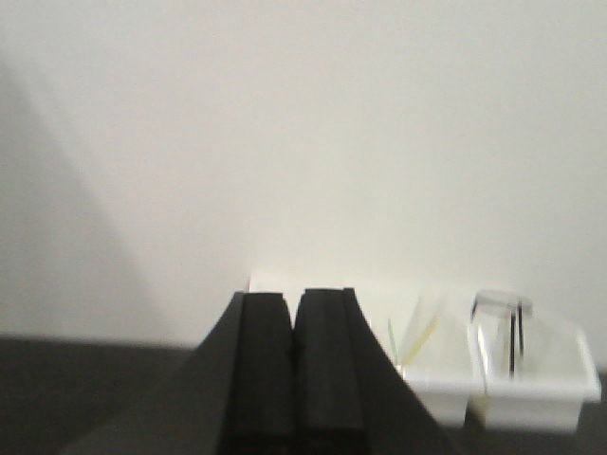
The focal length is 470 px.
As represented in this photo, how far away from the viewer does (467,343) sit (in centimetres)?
63.1

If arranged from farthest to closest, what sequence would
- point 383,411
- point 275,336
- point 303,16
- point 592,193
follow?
point 592,193, point 303,16, point 275,336, point 383,411

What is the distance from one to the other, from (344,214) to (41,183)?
1.647 feet

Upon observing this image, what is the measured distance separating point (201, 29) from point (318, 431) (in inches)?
30.40

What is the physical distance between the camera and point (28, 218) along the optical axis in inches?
30.20

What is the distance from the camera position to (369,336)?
0.316ft

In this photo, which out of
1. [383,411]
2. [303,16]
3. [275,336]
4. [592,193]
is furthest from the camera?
[592,193]

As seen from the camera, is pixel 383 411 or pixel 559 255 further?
pixel 559 255

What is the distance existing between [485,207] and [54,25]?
771 mm

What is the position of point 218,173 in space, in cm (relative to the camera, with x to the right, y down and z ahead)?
(-12.4, -5.9, 78.2)

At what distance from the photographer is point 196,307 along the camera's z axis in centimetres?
79.8

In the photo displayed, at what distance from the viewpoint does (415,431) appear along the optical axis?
0.231 ft

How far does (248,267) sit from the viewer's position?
0.798 m

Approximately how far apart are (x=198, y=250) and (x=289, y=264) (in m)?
0.157

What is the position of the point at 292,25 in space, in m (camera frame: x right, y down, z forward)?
(0.000, -0.300, 0.763)

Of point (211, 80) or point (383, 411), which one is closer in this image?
point (383, 411)

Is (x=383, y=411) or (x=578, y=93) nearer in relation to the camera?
(x=383, y=411)

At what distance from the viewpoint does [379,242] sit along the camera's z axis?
0.810 m

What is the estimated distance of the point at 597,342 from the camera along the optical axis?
854mm

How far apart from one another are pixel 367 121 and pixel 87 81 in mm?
460

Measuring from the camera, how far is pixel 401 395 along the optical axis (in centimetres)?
7.9

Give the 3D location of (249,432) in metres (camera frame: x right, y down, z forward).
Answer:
(-0.007, 0.035, 0.073)

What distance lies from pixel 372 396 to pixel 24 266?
2.730ft
